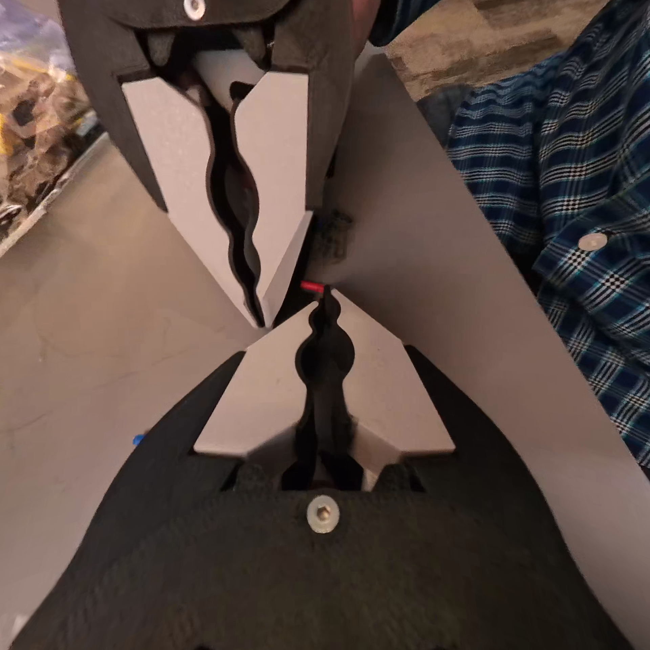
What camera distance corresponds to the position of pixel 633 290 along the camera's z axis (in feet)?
0.462

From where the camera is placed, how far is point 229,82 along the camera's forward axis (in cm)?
10.0

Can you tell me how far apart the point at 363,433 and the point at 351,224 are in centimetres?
13.7

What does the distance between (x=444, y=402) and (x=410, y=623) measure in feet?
0.156

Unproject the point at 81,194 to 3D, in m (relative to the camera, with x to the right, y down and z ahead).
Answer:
(-0.144, -0.077, 0.161)

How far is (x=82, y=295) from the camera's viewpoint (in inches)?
5.81

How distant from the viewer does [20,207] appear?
0.492ft

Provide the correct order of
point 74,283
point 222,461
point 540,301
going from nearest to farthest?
point 222,461
point 74,283
point 540,301

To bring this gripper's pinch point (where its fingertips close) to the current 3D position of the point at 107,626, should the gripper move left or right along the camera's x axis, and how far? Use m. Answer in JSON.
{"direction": "left", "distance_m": 0.030}

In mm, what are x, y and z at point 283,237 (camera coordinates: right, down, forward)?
(-17, -36, 113)

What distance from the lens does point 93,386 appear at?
0.451 feet

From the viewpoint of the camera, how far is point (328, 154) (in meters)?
0.097

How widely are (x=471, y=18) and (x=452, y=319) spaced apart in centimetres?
191.0

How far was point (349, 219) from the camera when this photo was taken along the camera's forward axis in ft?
0.561

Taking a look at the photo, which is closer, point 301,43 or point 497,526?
point 497,526

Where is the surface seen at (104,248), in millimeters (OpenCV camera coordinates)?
(-125, -43, 155)

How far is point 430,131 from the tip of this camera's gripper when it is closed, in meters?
0.148

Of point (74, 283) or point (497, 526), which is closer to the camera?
point (497, 526)

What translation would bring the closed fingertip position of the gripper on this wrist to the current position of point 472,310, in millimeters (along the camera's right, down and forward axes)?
(88, 7, 12)

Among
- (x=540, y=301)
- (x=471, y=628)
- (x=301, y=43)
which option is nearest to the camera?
(x=471, y=628)

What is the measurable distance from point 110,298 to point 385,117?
0.692 ft

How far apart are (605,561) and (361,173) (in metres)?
0.251

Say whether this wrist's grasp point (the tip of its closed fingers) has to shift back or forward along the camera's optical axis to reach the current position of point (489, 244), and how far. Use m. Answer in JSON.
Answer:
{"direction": "forward", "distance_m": 0.023}

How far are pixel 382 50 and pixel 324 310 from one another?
0.220 meters

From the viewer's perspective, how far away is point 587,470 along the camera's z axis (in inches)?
5.76

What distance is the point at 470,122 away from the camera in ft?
0.777
